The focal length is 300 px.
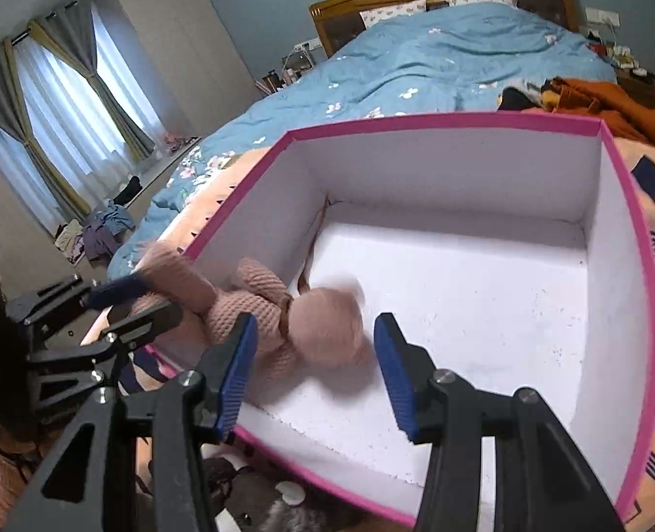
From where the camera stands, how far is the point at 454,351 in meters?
0.193

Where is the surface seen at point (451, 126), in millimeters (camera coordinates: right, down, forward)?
(97, -106, 201)

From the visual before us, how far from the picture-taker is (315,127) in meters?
0.265

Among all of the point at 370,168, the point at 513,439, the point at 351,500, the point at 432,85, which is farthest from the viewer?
the point at 432,85

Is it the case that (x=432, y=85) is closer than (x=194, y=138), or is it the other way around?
(x=432, y=85)

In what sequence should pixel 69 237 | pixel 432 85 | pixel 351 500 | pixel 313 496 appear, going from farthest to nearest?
pixel 69 237 → pixel 432 85 → pixel 313 496 → pixel 351 500

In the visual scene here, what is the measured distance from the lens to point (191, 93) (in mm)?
1995

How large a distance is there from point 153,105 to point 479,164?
2811mm

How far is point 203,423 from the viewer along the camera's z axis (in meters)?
0.064

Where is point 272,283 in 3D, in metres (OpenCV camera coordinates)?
(-0.042, 0.014, 0.229)

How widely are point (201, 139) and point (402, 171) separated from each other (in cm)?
239.2

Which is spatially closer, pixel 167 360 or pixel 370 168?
pixel 167 360

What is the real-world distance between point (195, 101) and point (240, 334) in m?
2.615

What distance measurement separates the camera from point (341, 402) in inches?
8.00

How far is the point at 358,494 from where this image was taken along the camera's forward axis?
0.264ft

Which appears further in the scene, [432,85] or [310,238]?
[432,85]

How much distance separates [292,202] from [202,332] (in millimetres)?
165

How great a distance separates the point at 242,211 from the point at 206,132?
7.954 ft

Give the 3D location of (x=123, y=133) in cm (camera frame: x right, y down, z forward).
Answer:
(-167.4, -106.4, 186.4)

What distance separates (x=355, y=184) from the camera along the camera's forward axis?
0.305 meters

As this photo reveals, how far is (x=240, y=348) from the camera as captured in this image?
94 mm

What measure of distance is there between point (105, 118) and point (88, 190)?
2.008 ft

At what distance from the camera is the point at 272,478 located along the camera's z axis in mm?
143
